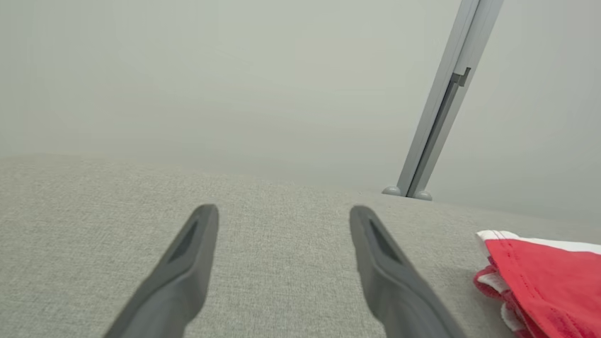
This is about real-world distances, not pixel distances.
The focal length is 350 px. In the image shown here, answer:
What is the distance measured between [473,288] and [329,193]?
0.185m

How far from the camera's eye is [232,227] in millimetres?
314

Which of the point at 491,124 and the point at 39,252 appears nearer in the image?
the point at 39,252

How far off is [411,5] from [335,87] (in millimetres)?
184

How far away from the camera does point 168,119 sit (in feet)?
2.268

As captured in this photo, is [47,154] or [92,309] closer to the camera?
[92,309]

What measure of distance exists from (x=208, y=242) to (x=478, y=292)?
27.1cm

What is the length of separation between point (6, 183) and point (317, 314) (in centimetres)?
33.8

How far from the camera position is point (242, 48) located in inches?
24.97

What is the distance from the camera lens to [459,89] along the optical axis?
2.181ft

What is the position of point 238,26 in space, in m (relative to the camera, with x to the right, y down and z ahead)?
(-0.108, -0.250, 0.619)

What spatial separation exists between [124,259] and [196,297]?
213 mm

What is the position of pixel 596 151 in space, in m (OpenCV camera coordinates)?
(0.615, -0.036, 0.713)

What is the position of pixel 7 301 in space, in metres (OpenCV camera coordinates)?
(-0.188, 0.085, 0.209)

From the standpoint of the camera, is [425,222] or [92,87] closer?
[425,222]

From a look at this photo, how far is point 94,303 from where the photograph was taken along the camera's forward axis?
0.218m

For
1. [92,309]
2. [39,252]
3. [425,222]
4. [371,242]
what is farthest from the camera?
[425,222]

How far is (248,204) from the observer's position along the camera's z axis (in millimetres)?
358

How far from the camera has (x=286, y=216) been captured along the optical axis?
346 millimetres

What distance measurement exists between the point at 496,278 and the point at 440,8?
1.656ft

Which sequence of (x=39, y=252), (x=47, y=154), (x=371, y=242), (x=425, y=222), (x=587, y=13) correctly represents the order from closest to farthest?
(x=371, y=242) → (x=39, y=252) → (x=425, y=222) → (x=47, y=154) → (x=587, y=13)

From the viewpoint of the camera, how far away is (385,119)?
0.687 meters

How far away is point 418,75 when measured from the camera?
2.134 ft
